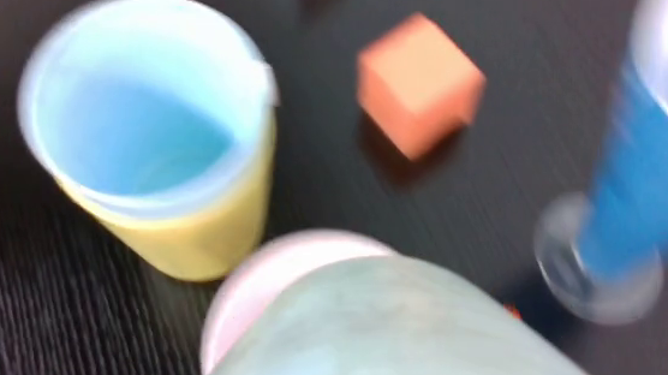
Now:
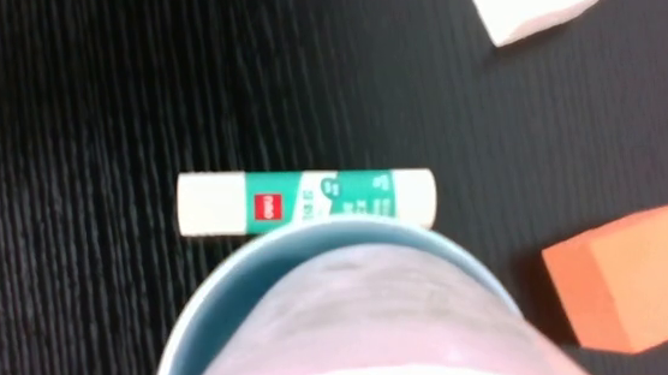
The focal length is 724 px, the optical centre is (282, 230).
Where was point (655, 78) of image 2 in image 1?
[420, 9]
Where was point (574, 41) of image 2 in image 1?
out of view
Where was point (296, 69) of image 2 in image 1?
hidden
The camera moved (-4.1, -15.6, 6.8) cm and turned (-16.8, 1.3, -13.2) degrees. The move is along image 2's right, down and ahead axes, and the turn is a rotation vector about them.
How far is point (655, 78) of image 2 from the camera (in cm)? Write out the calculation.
Match in image 1: (420, 9)
Lens distortion: small
With the camera's turn undone = (420, 9) rotated by (16.8, -1.3, 13.2) degrees = (501, -206)
Disparity in y = -206 - 78 = -284 px
Pixels from centre = -206 - 230 = -436 px
Depth = (focal length * move down - pixels from centre * move ahead) / disparity = (724 * (-15.6) - (-436) * 6.8) / (-284) = (-11294.4 - (-2964.8)) / (-284) = -8329.6 / (-284) = 29.3 cm
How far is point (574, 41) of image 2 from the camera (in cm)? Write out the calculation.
Match in image 1: out of view, so can't triangulate
Depth ≈ 29.0 cm
